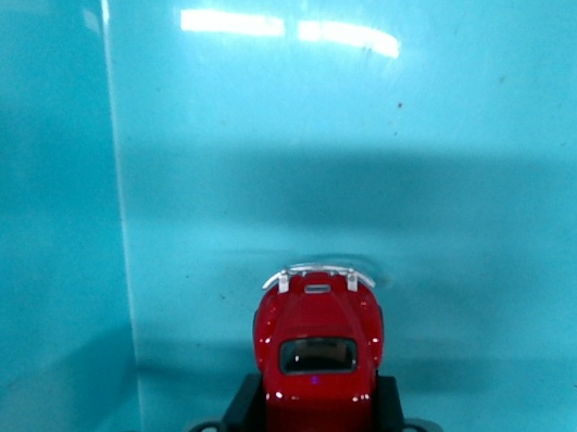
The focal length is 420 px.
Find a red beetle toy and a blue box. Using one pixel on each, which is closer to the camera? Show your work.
Red beetle toy: pixel (317, 370), depth ≈ 12.8 cm
Blue box: pixel (490, 202), depth ≈ 17.2 cm
Compare the depths: 12.8 < 17.2
Closer to the camera: red beetle toy
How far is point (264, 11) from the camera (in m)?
0.147
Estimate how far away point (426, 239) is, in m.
0.176
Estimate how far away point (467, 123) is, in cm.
16.2
